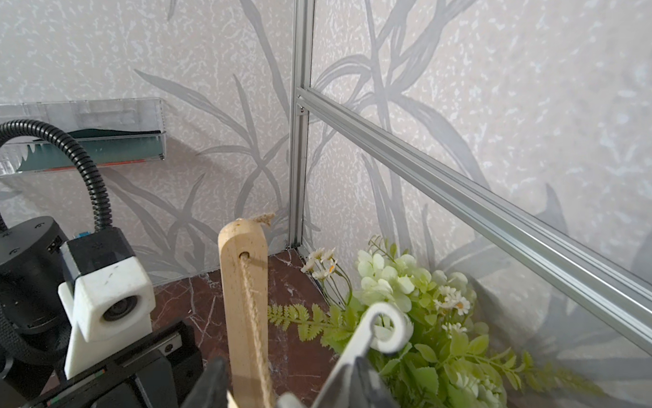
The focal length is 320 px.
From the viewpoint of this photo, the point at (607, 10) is 27.2 centimeters away.
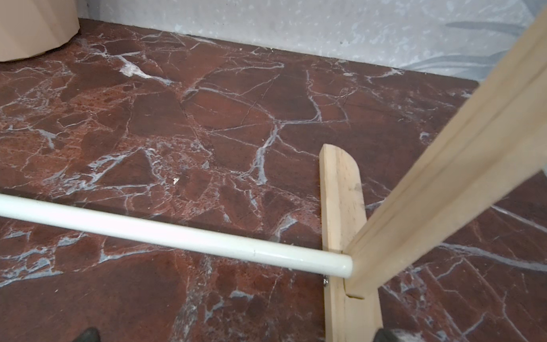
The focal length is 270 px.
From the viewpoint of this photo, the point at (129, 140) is 22.6 centimeters away.
